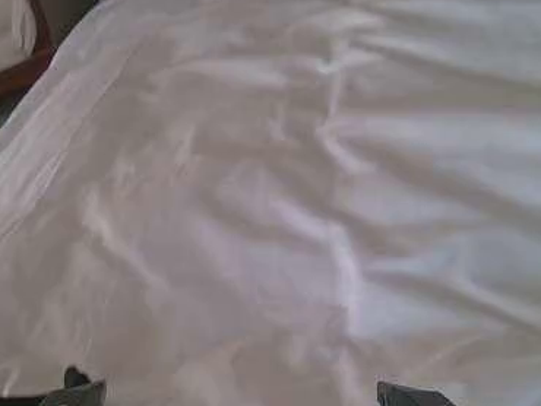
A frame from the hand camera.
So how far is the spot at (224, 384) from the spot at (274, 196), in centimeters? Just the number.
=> 20
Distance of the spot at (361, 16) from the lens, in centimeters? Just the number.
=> 76
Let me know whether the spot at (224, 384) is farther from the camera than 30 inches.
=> no
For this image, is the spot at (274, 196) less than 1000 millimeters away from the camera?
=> yes
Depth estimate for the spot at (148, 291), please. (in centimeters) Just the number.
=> 50
